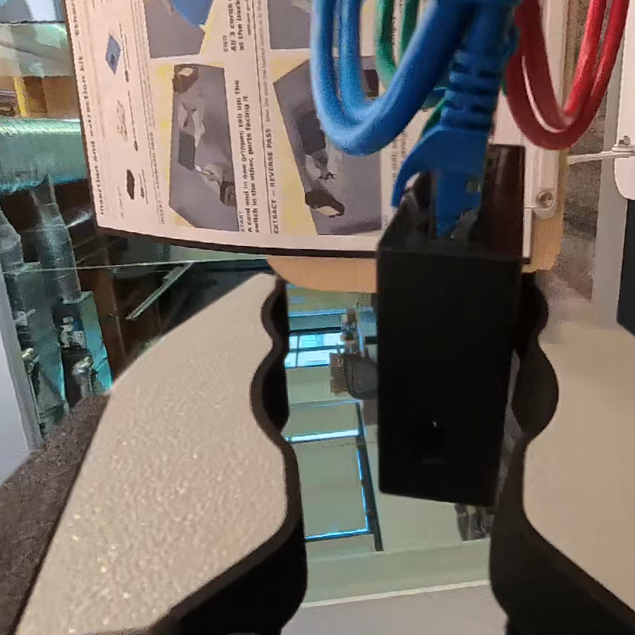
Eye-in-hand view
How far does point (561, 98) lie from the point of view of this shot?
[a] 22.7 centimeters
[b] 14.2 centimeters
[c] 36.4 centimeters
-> [c]
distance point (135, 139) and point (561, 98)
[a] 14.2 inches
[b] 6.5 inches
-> [a]
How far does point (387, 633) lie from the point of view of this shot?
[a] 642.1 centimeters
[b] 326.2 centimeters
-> [b]
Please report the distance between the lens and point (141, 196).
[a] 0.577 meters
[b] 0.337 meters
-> [a]
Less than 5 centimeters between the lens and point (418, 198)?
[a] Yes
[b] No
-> [b]
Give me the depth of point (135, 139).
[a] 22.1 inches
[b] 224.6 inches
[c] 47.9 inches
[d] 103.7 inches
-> [a]
